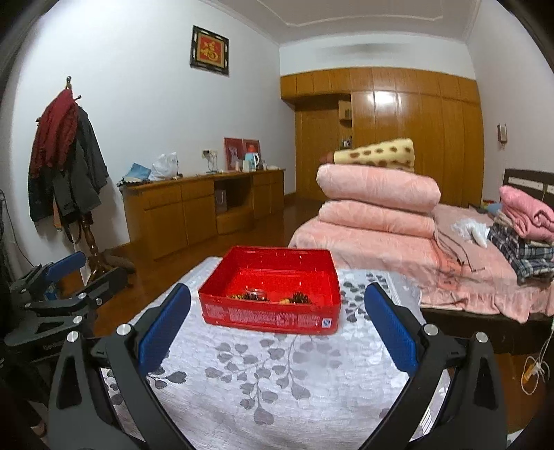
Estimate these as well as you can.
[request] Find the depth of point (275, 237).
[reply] 86.0 inches.
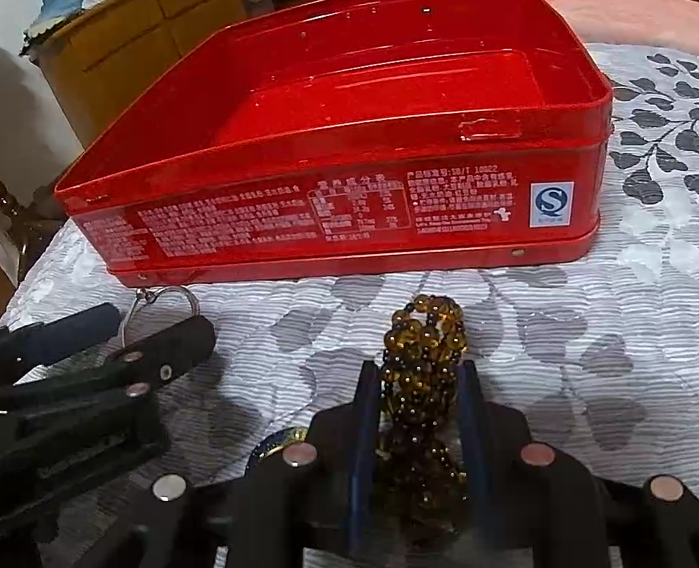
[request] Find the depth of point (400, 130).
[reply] 4.8 inches.
